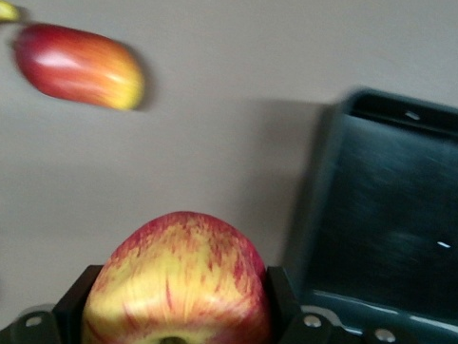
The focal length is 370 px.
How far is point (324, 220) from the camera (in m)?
0.36
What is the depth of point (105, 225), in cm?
38.3
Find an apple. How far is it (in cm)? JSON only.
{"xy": [177, 307], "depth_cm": 11.0}
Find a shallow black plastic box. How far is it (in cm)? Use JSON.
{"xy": [398, 242], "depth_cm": 36.0}
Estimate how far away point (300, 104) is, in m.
0.35
